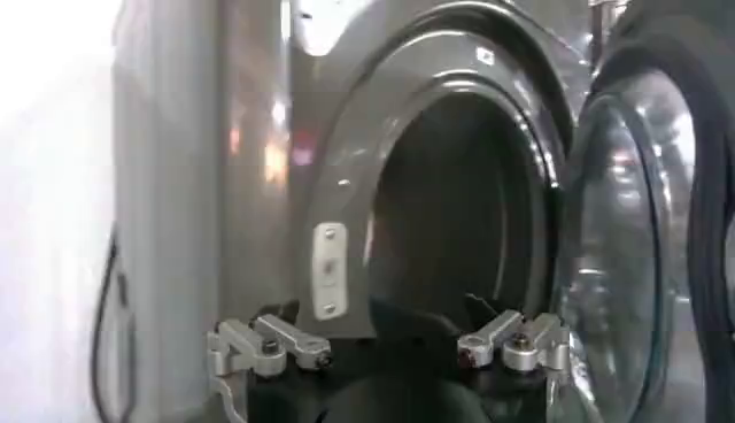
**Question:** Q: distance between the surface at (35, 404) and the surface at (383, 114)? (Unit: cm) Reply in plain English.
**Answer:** The vector from the surface at (35, 404) to the surface at (383, 114) has a length of 88.4 centimetres.

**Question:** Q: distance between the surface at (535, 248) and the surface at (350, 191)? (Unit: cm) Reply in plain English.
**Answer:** The vector from the surface at (535, 248) to the surface at (350, 191) has a length of 49.0 centimetres.

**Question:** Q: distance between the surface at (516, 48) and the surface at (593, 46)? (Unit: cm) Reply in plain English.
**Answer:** The vector from the surface at (516, 48) to the surface at (593, 46) has a length of 26.1 centimetres.

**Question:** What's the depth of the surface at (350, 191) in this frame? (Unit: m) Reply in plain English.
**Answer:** The camera sees the surface at (350, 191) at a depth of 0.346 metres.

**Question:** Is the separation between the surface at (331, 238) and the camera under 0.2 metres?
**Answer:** No

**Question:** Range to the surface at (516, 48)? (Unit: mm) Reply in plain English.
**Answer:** The surface at (516, 48) has a depth from the camera of 503 millimetres.

